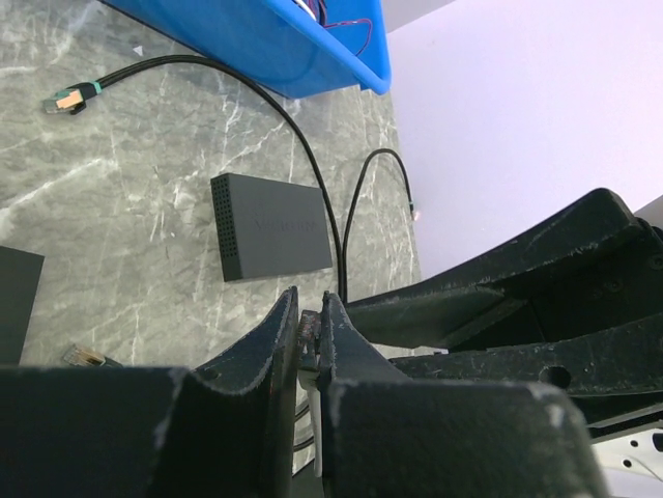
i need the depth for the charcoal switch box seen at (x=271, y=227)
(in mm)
415 millimeters
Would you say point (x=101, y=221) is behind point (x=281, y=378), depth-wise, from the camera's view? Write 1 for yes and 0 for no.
1
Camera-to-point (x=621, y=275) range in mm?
142 millimeters
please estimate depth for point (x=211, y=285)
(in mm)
370 millimeters
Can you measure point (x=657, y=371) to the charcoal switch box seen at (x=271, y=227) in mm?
343 millimeters
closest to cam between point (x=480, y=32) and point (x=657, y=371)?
point (x=657, y=371)
